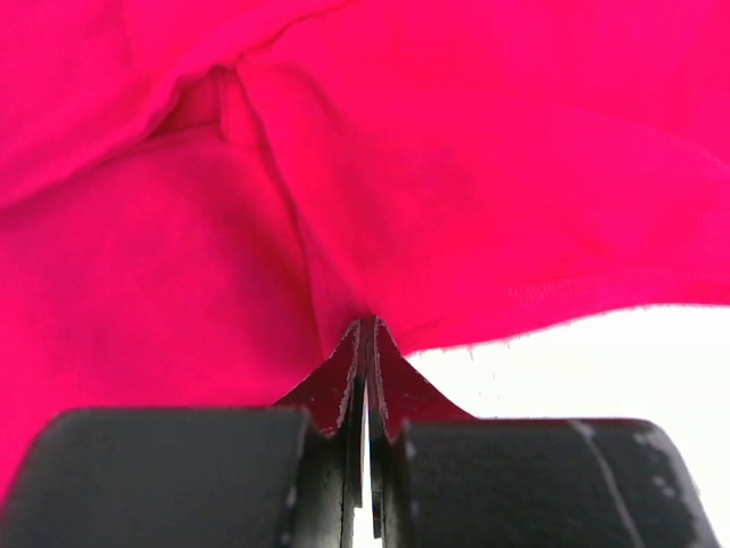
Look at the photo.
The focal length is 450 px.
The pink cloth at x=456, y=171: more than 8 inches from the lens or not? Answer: No
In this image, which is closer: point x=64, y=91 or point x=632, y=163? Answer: point x=64, y=91
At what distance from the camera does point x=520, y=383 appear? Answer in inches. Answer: 6.9
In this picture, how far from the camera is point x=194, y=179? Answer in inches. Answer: 5.2
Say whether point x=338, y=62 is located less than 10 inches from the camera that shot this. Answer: Yes
